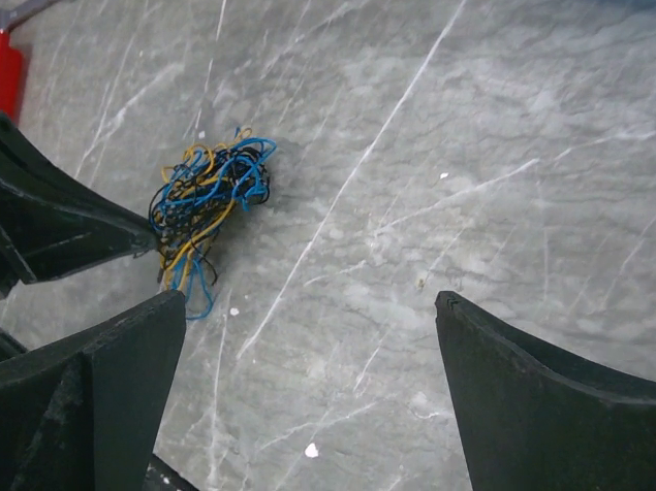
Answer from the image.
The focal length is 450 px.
### I want to know how far the spot at 391,465 is from the camera.
About 246 mm

### Estimate how far from the lens the spot at 406,83 is.
About 260 mm

### the depth at the spot at 326,348?
About 274 mm

### Next: the spot at 430,82 or the spot at 538,145, which is closer to the camera?
The spot at 538,145

### Let me know the depth of the spot at 410,225.
About 251 mm

### Distance of the spot at 51,237 from the lens?
About 282 mm

### how far is it the spot at 538,145 to the spot at 51,237
About 290 mm

